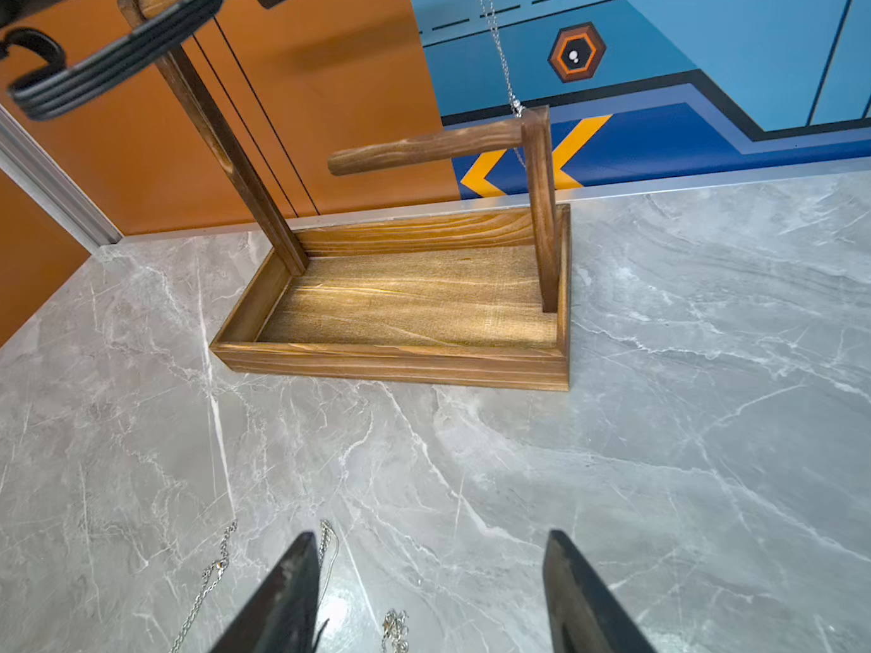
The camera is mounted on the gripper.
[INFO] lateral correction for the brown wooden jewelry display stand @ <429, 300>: 0.4 centimeters to the left
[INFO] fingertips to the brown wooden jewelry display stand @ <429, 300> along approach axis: 29.0 centimeters
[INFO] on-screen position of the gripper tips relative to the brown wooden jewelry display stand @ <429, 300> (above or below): below
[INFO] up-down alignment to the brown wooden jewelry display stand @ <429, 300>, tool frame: 7.7 centimeters down
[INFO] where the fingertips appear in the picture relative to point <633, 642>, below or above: above
